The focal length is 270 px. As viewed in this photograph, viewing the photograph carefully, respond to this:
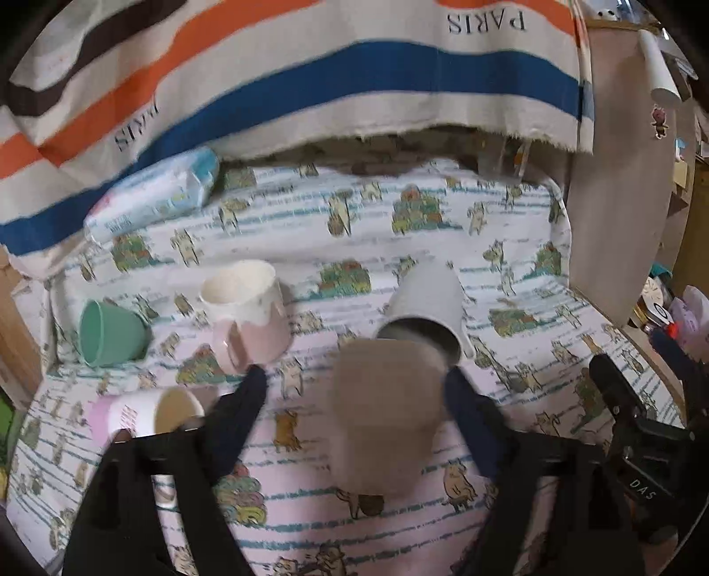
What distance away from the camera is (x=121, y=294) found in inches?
11.87

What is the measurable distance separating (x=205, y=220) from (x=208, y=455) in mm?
293

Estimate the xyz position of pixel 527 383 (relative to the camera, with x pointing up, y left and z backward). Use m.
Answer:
(-0.093, -0.187, -0.240)

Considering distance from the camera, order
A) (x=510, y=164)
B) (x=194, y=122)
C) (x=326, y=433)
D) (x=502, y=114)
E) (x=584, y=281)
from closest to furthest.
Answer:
1. (x=326, y=433)
2. (x=502, y=114)
3. (x=194, y=122)
4. (x=510, y=164)
5. (x=584, y=281)

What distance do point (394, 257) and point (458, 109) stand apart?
232mm

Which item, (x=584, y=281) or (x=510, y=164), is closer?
(x=510, y=164)

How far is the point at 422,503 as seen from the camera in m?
0.158

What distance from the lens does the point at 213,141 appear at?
29.9 cm

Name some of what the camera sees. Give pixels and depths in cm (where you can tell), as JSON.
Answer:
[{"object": "brown cup", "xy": [383, 417]}, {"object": "green cup", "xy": [111, 332]}, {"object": "pink-white cup", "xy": [146, 414], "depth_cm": 14.2}, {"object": "pink-and-cream mug", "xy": [248, 310], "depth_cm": 23.4}, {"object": "white mug", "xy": [428, 306], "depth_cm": 23.0}, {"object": "wipes pack", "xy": [155, 200], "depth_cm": 25.0}]

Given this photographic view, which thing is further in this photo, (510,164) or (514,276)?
(514,276)

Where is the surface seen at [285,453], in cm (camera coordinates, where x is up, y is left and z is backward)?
(-13.4, 5.8, -20.0)

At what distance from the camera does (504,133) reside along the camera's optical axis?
0.843ft

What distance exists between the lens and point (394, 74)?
211 millimetres

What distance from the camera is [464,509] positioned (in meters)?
0.147

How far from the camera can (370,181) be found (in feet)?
1.054

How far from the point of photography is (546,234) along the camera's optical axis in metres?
0.403

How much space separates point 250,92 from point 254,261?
0.711 ft

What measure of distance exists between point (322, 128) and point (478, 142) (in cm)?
22.9
